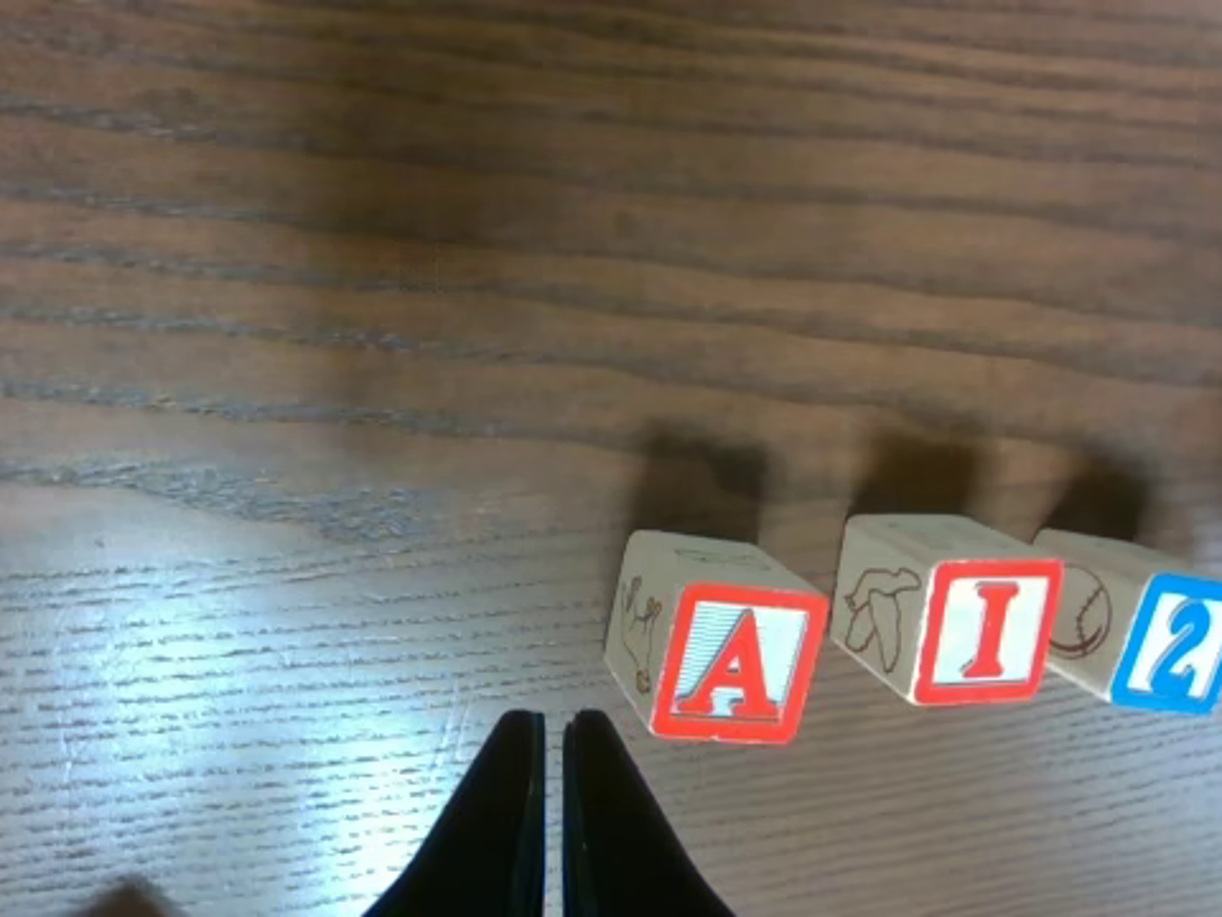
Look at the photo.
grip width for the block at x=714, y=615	3.9 centimeters
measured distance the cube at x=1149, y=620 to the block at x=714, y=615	9.6 centimeters
